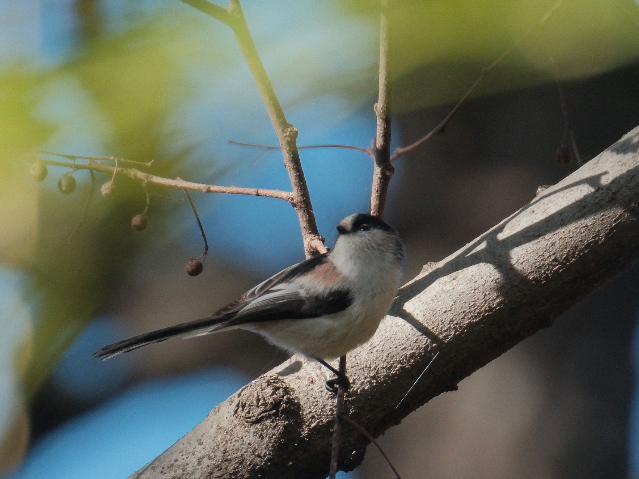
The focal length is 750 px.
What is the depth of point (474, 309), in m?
0.25
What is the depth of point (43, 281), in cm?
37.3
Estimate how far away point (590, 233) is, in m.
0.24
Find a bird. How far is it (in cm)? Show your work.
Pixel: (310, 300)
Endpoints: (97, 357), (402, 266)
Size in pixels = sqrt((402 - 97)^2 + (357 - 266)^2) = 318 px
Real size ≈ 12.2 cm
Depth = focal length * real size / size in pixels = 750 * 12.2 / 318 = 28.8 cm
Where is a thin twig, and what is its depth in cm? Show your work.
Pixel: (176, 181)
Endpoints: (41, 161), (292, 198)
Size in pixels = sqrt((292 - 41)^2 + (198 - 161)^2) = 254 px
Real size ≈ 8.9 cm
Depth = focal length * real size / size in pixels = 750 * 8.9 / 254 = 26.3 cm
